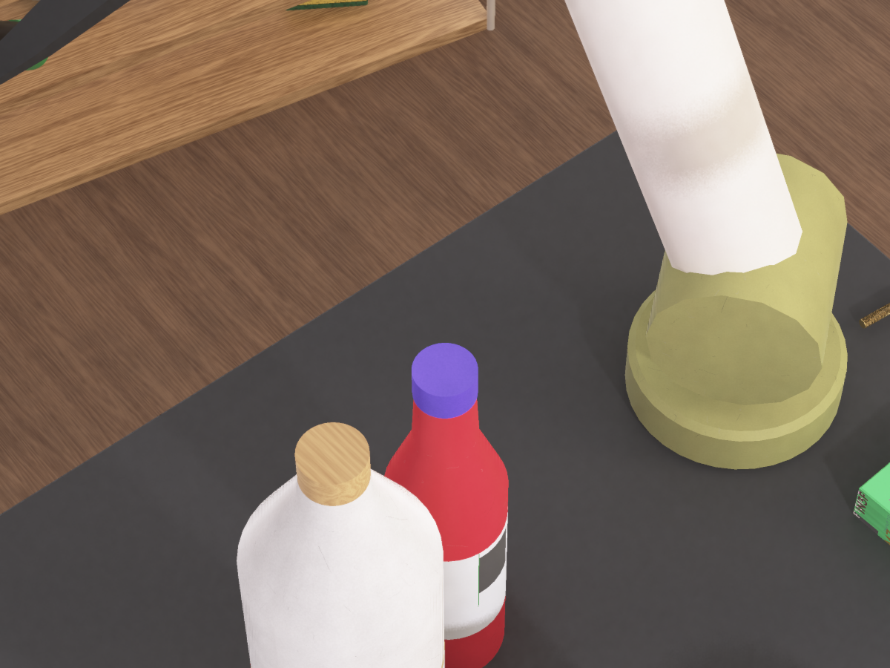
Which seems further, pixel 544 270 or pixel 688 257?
pixel 544 270

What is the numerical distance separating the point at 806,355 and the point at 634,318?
135 mm

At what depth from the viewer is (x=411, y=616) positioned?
104.2 cm

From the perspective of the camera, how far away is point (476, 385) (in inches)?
44.22

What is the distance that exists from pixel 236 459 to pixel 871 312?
1.224 feet

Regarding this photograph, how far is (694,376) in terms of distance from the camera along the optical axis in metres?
1.318

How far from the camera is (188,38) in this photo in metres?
2.416

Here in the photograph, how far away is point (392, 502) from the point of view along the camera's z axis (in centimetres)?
103.1

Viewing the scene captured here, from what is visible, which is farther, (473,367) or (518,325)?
(518,325)

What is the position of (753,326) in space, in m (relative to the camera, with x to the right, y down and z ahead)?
(0.158, -0.004, 1.273)

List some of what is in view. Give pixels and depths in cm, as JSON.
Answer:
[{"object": "bolt", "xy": [874, 316], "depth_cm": 141.5}]

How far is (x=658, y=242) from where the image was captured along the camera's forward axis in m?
1.460

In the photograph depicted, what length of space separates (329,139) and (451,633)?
4.367 ft

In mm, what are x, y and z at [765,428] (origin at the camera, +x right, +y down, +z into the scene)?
(172, 51, 1339)

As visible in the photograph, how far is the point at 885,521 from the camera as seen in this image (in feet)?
4.342

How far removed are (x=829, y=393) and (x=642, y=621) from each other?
165 millimetres

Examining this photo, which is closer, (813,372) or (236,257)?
(813,372)

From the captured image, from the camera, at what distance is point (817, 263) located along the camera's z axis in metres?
1.291
